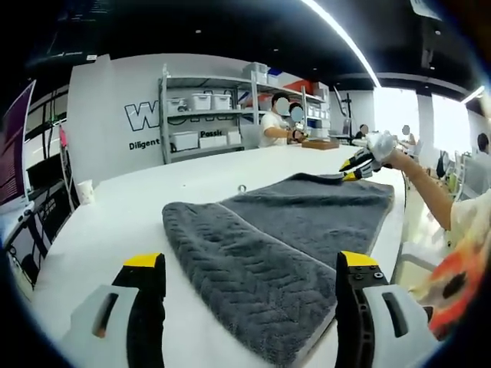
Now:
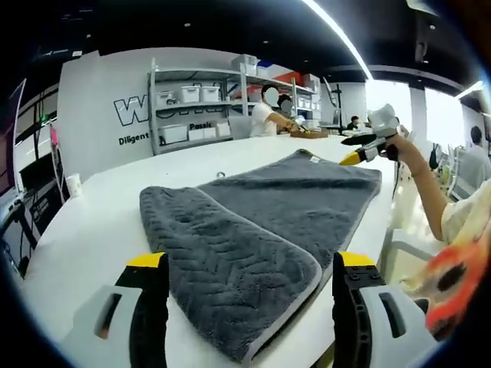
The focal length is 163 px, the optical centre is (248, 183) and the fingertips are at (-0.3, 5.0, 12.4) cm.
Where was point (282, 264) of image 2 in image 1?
[314, 282]
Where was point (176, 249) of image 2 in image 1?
[213, 271]
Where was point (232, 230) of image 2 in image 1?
[265, 250]
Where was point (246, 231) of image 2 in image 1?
[280, 251]
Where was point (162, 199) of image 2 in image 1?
[187, 216]
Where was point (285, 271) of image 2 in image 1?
[318, 288]
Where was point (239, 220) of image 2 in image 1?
[270, 240]
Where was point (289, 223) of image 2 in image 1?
[314, 242]
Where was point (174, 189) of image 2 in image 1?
[197, 205]
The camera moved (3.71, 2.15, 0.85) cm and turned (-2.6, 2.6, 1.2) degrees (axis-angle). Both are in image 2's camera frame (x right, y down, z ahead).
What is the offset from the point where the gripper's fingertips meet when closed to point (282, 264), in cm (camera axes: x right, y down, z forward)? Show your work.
Same point in image 1: (314, 282)
Lens distortion: too large to triangulate
Depth by eye: about 15.3 cm
Right of the camera: about 3.5 cm
Down from the camera: about 8.5 cm
Offset = (right, down, depth) - fingertips = (3.5, 8.5, 15.3) - (-0.3, 5.0, 12.4) = (3.8, 3.5, 2.9) cm
Between the fingers? no
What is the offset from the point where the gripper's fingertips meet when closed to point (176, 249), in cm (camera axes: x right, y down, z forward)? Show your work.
Same point in image 1: (213, 271)
Lens distortion: too large to triangulate
Depth by eye: about 17.1 cm
Right of the camera: about -8.7 cm
Down from the camera: about 7.9 cm
Offset = (right, down, depth) - fingertips = (-8.7, 7.9, 17.1) - (-0.3, 5.0, 12.4) = (-8.4, 2.9, 4.7) cm
Between the fingers? no
